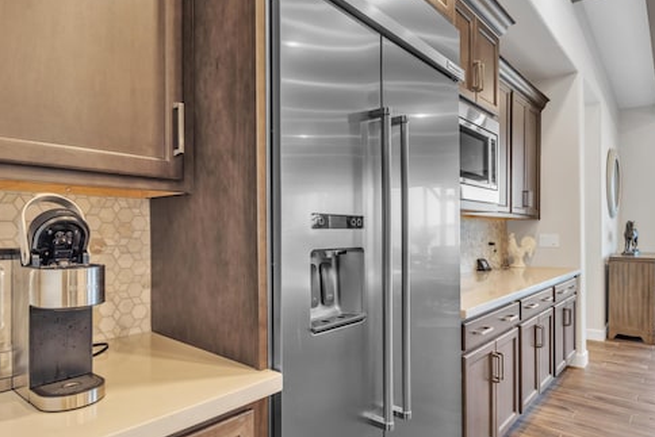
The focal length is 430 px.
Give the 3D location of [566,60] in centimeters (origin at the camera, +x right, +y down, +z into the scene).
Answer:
(206, -136, 374)

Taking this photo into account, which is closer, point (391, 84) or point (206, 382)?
point (206, 382)

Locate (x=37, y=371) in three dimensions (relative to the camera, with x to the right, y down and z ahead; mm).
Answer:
(-600, 316, 872)

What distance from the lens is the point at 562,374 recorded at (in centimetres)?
364

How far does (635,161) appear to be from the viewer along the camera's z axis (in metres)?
5.83

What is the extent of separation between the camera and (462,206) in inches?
102

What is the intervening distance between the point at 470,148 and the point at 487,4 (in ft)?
2.75

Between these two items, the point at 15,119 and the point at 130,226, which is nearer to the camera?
the point at 15,119

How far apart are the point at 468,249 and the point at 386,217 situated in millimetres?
2350

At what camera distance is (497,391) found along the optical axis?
2.17 m

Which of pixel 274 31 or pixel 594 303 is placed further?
pixel 594 303

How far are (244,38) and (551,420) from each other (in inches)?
117

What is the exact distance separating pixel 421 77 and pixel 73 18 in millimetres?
1079

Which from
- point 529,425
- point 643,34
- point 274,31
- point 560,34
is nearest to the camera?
point 274,31

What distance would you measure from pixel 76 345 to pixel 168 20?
33.0 inches

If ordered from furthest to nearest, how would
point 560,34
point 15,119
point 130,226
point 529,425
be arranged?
point 560,34
point 529,425
point 130,226
point 15,119

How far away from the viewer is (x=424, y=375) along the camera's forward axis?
1538 mm

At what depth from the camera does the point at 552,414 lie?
9.39ft

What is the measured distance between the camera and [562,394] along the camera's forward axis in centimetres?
321

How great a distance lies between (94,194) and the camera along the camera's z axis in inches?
49.8

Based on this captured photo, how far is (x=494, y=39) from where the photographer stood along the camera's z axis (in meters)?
2.81

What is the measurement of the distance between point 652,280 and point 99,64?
546 cm

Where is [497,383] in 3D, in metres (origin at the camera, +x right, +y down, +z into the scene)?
(0.86, 0.84, 2.16)
